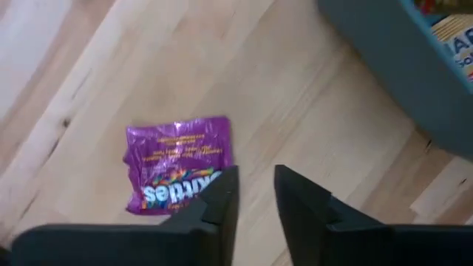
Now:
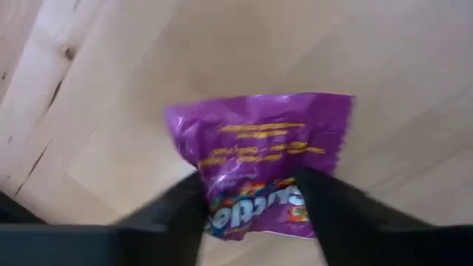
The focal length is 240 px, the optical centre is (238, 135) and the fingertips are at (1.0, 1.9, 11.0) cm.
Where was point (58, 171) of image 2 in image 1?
[46, 208]
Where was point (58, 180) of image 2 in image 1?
[45, 216]
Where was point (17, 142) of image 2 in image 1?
[16, 191]
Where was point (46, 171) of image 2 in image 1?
[38, 210]
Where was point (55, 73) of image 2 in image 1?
[54, 137]
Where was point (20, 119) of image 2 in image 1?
[22, 173]
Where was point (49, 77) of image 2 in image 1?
[50, 140]
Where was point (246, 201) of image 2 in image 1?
[177, 183]
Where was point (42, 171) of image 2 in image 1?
[34, 211]
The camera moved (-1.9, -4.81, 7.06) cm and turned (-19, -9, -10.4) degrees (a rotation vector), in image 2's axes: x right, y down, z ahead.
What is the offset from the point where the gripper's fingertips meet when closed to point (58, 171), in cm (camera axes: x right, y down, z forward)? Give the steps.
Same point in image 1: (46, 208)
Lens distortion: small
Without the rotation = (46, 208) rotated by (19, 9, 10.4) degrees = (102, 95)
Disparity in y = 95 - 171 = -76 px
Pixels from centre = 95 - 135 = -40 px
Depth = (focal length · move down - pixels from centre · move ahead) / disparity = (240 · (-4.81) - (-40) · 7.06) / (-76) = (-1154.4 - (-282.4)) / (-76) = -872 / (-76) = 11.5 cm
Right of the camera = (x - centre x) · depth / focal length = (58 - 238) · 11.5 / 240 = -8.6 cm
Down from the camera = (y - centre y) · depth / focal length = (171 - 135) · 11.5 / 240 = 1.7 cm
Offset = (right, down, depth) - fingertips = (-8.6, 1.7, 11.5) - (1.0, 1.9, 11.0) = (-9.6, -0.2, 0.5) cm
Between the fingers? no
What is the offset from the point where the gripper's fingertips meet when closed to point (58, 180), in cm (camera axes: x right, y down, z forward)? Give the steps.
Same point in image 1: (45, 216)
Lens distortion: small
Without the rotation = (45, 216) rotated by (19, 9, 10.4) degrees = (102, 102)
Disparity in y = 102 - 180 = -78 px
Pixels from centre = 102 - 135 = -33 px
Depth = (focal length · move down - pixels from centre · move ahead) / disparity = (240 · (-4.81) - (-33) · 7.06) / (-78) = (-1154.4 - (-232.98)) / (-78) = -921.42 / (-78) = 11.8 cm
Right of the camera ≈ -9.0 cm
Down from the camera ≈ 2.3 cm
Offset = (right, down, depth) - fingertips = (-9.0, 2.3, 11.8) - (1.0, 1.9, 11.0) = (-10.0, 0.4, 0.8) cm
Between the fingers? no
